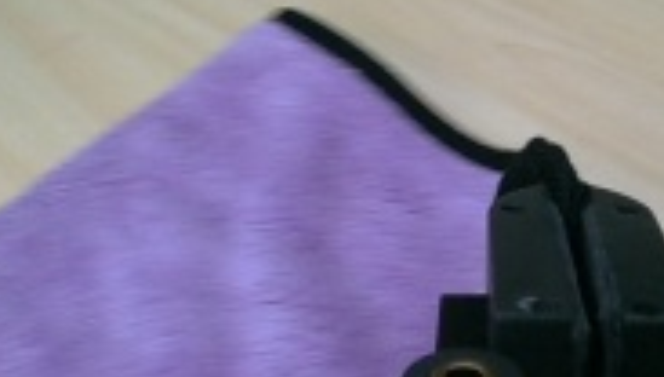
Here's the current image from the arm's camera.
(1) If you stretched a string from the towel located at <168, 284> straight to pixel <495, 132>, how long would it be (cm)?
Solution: approx 9.9 centimetres
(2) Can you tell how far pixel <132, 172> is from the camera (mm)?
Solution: The depth is 223 millimetres.
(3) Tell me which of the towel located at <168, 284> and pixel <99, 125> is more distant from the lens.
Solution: Pixel <99, 125>.
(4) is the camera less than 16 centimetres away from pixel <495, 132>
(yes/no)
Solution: No
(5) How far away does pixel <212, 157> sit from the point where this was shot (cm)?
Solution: Estimated at 22.3 centimetres.
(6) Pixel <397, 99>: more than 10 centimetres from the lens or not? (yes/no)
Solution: Yes
